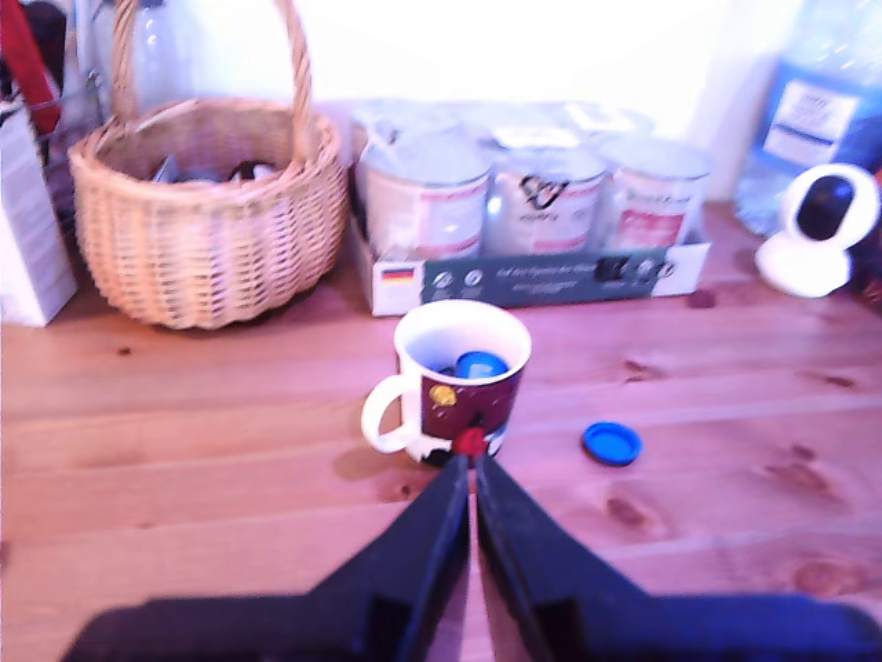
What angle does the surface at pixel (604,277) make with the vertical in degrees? 2 degrees
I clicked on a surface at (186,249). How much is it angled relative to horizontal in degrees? 82 degrees
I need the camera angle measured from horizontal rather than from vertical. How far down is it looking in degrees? 36 degrees
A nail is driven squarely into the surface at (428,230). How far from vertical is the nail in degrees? 88 degrees
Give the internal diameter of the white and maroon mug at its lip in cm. 7.6 centimeters
